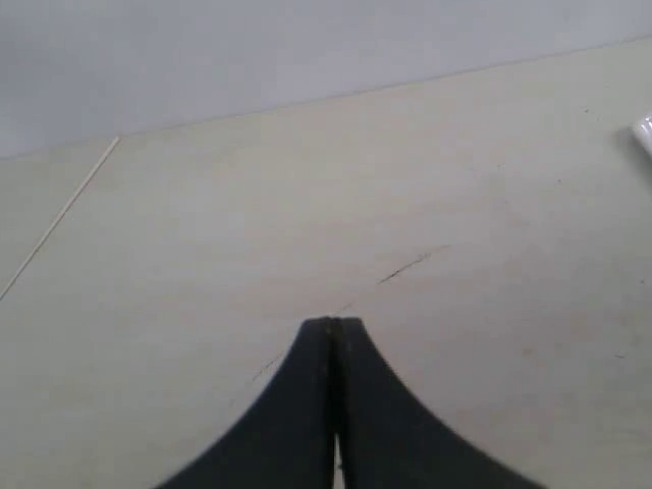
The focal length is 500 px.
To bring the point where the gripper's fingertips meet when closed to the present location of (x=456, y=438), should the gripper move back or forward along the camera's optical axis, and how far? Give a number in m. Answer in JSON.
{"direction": "back", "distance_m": 0.050}

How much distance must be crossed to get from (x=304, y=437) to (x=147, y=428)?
0.28 meters

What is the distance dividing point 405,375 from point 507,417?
2.39 inches

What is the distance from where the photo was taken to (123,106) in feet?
2.20

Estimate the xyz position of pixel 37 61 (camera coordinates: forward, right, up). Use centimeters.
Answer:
(63.5, -36.0, 20.1)

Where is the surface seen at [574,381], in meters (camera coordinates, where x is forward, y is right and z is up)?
(0.281, 0.138, -0.089)

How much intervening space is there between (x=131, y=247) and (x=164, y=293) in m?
0.09

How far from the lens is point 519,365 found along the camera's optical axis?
0.968 feet

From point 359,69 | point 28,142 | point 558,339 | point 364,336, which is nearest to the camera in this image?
point 364,336

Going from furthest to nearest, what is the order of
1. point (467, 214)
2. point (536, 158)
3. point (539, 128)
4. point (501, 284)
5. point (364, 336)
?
point (539, 128)
point (536, 158)
point (467, 214)
point (501, 284)
point (364, 336)

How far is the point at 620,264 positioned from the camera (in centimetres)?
34.0

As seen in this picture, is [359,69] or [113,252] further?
[359,69]

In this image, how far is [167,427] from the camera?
0.31 meters

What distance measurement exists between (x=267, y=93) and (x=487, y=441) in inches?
20.21

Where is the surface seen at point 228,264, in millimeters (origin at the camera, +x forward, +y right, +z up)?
(430, -82, -37)

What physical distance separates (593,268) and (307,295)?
7.85 inches

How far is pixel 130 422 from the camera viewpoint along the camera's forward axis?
32.2 centimetres

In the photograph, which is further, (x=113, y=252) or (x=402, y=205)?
(x=113, y=252)

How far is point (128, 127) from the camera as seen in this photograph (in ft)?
2.27

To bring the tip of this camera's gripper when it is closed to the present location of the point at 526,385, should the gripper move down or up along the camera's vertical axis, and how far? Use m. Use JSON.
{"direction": "down", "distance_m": 0.060}

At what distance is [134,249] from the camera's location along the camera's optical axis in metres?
0.48

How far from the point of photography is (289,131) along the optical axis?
61.1 centimetres

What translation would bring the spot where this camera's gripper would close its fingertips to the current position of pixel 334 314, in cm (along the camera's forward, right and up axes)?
(23.8, 0.6, -3.4)

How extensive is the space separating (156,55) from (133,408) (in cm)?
45.2

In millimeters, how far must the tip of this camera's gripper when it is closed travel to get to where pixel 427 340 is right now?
218

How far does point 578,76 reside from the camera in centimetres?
56.7

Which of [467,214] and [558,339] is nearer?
[558,339]
